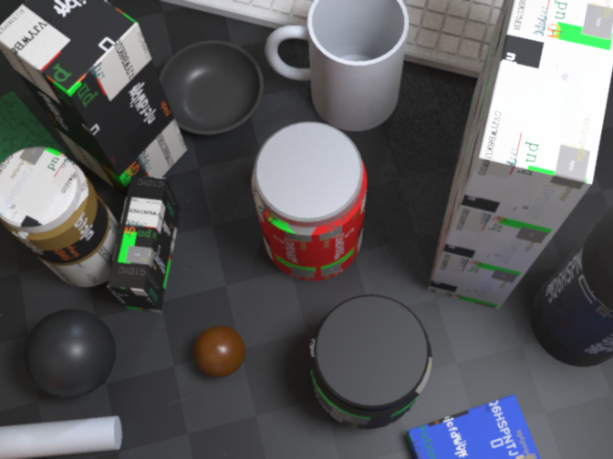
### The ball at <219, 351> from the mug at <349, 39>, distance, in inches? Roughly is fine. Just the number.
12

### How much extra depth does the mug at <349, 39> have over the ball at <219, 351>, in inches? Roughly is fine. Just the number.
4

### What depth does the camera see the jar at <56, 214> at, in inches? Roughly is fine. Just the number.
22

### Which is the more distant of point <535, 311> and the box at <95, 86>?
point <535, 311>

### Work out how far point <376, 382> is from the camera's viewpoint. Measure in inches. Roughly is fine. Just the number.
22

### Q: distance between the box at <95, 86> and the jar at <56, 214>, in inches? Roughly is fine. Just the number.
3

